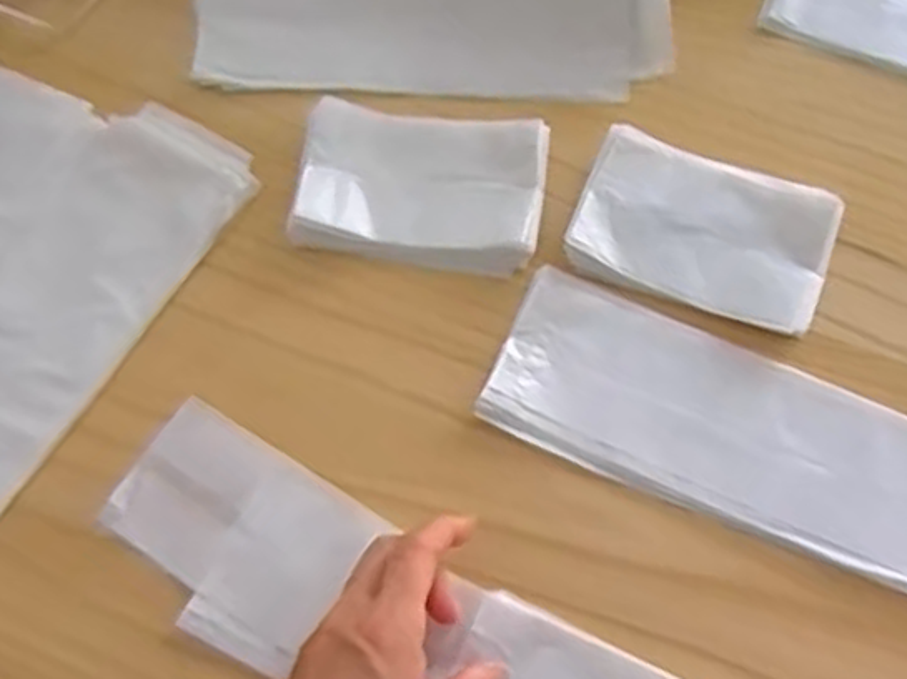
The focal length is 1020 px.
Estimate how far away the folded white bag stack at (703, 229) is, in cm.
52.5
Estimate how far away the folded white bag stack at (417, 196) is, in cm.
53.6
